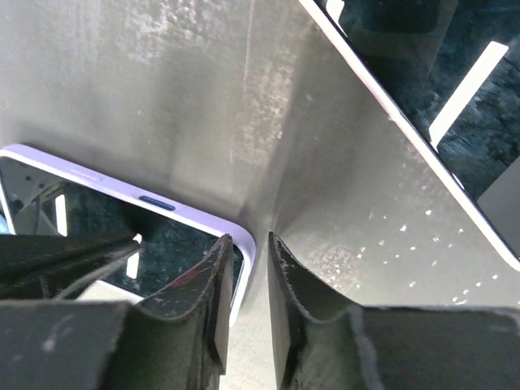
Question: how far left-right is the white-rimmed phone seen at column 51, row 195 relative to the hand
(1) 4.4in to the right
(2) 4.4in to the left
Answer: 2

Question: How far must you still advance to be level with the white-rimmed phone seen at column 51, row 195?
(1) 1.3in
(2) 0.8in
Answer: 1

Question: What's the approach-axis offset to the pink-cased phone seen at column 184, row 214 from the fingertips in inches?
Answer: 0.5in

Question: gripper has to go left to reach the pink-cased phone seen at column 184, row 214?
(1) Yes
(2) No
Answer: 1

